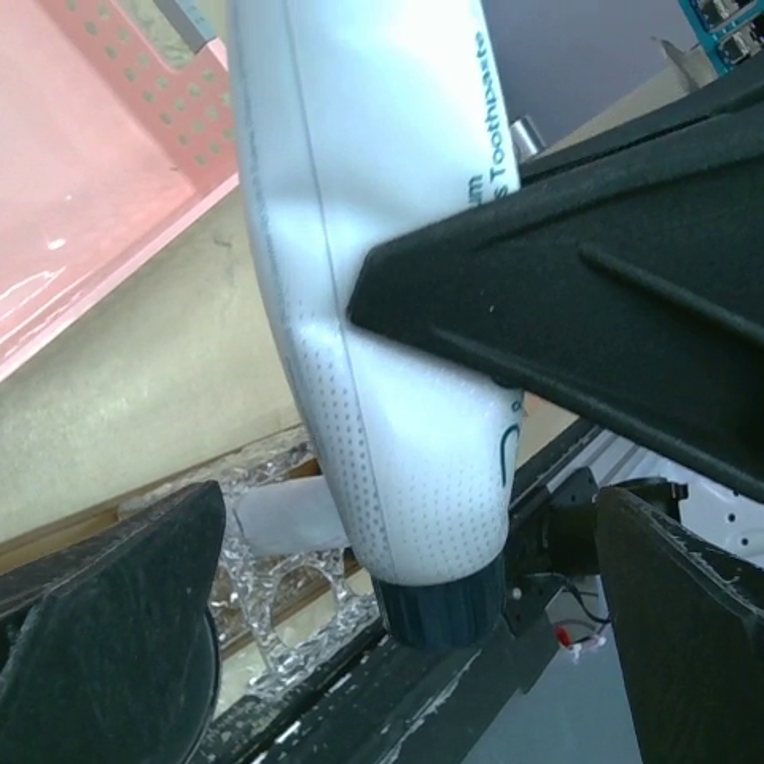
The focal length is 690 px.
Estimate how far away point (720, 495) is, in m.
0.500
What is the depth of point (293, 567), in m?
0.309
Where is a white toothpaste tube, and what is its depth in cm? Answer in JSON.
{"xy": [374, 139], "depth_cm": 10.0}
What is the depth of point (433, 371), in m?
0.112
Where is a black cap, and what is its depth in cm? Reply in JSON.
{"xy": [440, 616], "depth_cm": 12.8}
